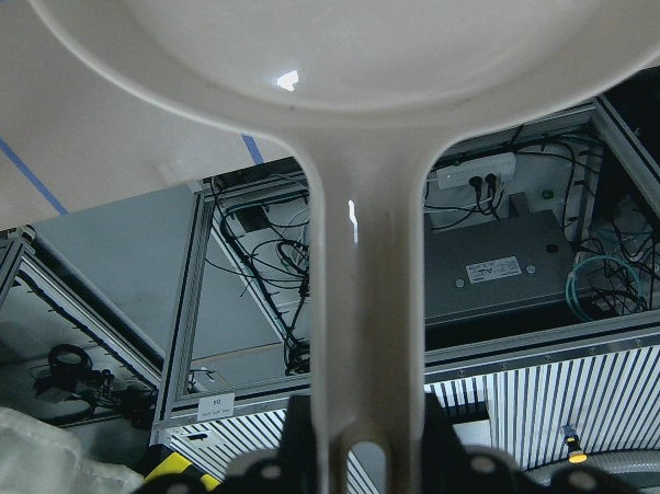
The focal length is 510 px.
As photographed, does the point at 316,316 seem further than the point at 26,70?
No

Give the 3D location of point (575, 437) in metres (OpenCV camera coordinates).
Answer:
(0.550, 0.429, 1.148)

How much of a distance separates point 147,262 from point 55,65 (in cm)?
139.7

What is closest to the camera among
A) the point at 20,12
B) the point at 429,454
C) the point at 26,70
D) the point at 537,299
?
the point at 429,454

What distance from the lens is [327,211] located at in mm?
141

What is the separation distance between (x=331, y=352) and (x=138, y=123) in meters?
0.43

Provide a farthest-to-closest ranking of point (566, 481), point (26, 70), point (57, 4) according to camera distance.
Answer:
point (26, 70) → point (57, 4) → point (566, 481)

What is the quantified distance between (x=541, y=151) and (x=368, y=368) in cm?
141.3

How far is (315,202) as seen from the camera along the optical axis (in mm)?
143

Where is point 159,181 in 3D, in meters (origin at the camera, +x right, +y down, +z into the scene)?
(-0.183, -0.071, 0.544)

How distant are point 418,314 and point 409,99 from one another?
0.09 meters

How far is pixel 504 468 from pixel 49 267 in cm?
191.6

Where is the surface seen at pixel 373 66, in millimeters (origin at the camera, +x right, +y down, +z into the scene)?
(16, -67, 188)

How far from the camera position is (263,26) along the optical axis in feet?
0.61

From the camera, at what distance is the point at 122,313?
6.489ft

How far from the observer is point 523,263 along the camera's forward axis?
1.34 meters

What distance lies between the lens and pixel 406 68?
0.616 feet

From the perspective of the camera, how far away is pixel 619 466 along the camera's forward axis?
48.12 inches

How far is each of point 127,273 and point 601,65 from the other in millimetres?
1836

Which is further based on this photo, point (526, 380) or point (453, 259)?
point (453, 259)

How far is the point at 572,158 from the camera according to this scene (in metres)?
1.40

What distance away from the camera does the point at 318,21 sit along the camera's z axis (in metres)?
0.19

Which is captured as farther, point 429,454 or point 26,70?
point 26,70
